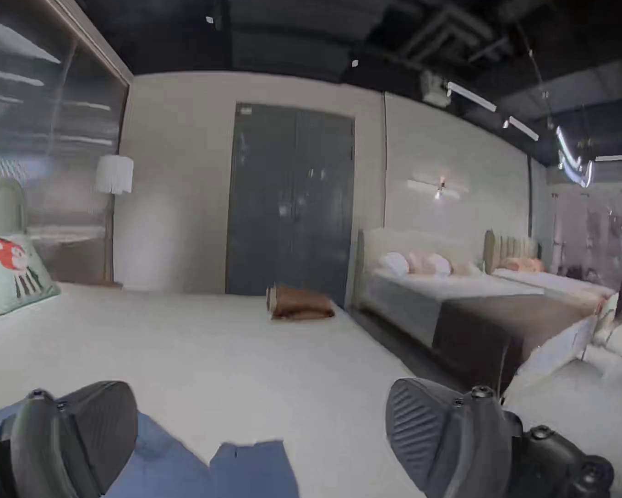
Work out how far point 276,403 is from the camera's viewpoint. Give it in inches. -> 19.3 inches.
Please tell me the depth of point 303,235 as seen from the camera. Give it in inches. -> 119.9 inches.
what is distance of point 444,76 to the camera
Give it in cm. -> 242.5 centimetres.
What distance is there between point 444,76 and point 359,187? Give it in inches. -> 70.3 inches.
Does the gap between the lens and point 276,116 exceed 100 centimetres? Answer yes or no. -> Yes.
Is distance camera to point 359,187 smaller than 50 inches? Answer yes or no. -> No.
